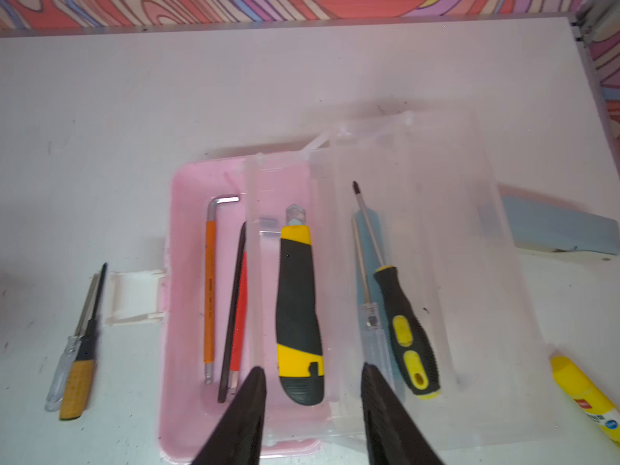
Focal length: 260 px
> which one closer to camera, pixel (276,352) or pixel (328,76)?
pixel (276,352)
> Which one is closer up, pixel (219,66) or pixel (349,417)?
pixel (349,417)
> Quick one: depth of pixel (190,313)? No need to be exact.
29 cm
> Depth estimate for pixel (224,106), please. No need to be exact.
40 cm
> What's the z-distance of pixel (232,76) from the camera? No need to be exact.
41 cm
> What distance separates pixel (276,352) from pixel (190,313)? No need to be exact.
12 cm
